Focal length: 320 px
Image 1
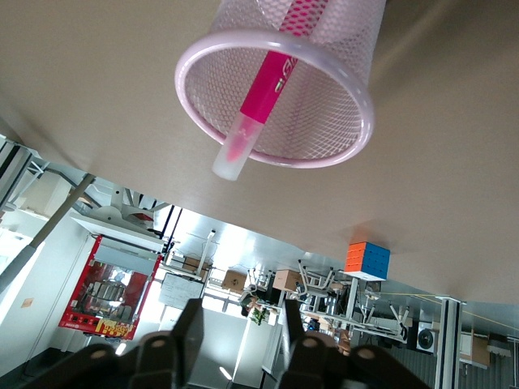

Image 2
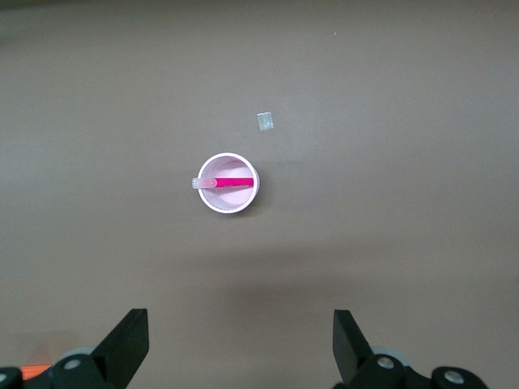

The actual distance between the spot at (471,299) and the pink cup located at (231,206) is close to 45.3 centimeters.
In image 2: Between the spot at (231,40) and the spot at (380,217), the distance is 40.0 centimeters.
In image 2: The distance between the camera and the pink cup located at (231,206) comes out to 50.8 centimeters.
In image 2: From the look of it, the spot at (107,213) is 57.5 centimeters from the camera.
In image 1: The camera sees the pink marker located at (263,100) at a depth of 14.6 centimeters.
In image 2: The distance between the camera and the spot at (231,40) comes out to 53.8 centimeters.
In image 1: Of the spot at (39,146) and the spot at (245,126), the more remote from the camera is the spot at (39,146).
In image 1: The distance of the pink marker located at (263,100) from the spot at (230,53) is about 3.4 centimeters.
